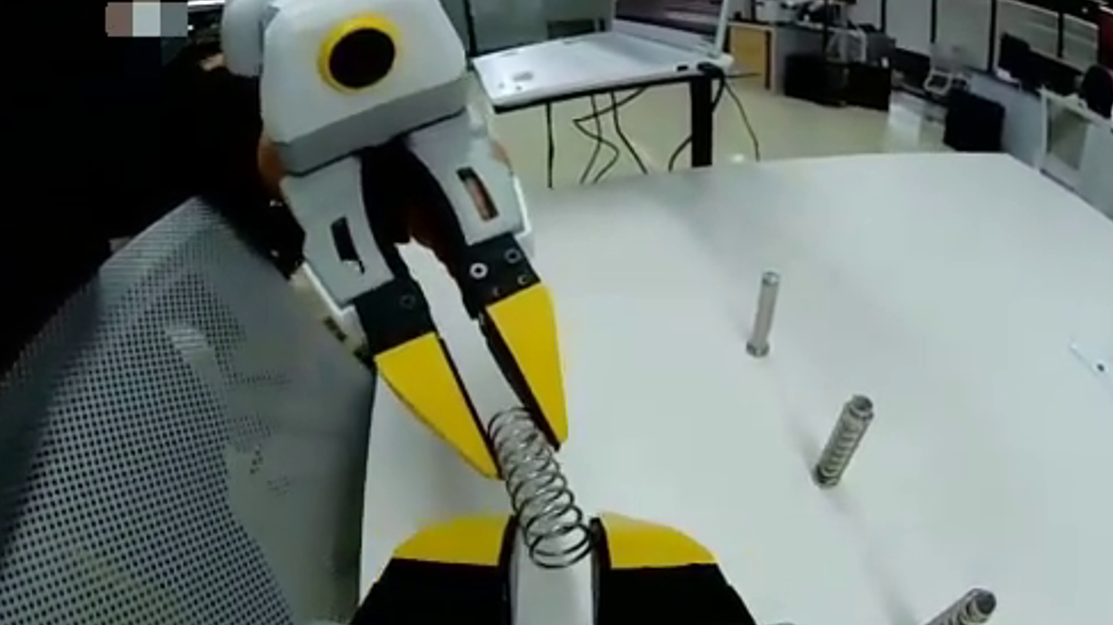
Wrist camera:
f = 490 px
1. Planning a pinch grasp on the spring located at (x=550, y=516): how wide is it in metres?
Around 0.016m.
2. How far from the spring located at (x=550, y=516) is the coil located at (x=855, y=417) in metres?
Around 0.156m.
